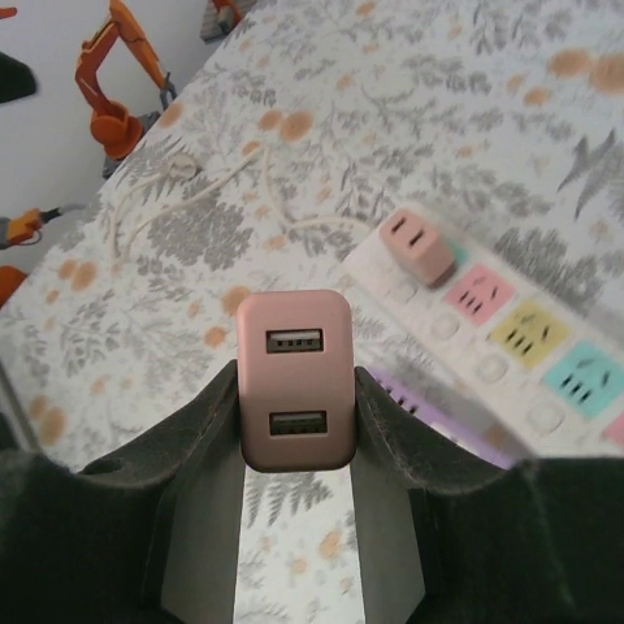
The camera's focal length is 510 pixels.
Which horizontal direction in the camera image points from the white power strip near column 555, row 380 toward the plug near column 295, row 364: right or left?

Left.

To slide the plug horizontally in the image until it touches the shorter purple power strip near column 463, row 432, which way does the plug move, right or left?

Right.

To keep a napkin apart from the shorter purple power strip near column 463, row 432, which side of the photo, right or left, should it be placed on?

Left.

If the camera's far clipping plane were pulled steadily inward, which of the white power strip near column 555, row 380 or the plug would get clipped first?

The white power strip.

